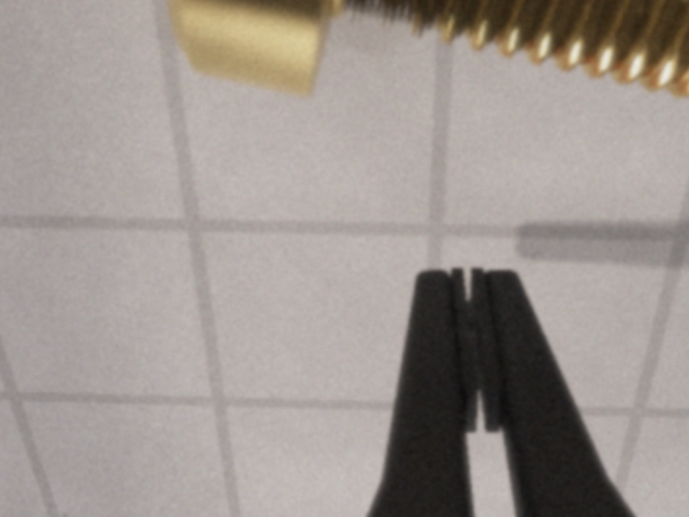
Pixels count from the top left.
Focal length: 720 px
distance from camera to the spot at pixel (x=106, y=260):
13.0 cm
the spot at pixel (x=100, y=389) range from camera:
14.8 cm
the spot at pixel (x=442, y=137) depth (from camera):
11.2 cm
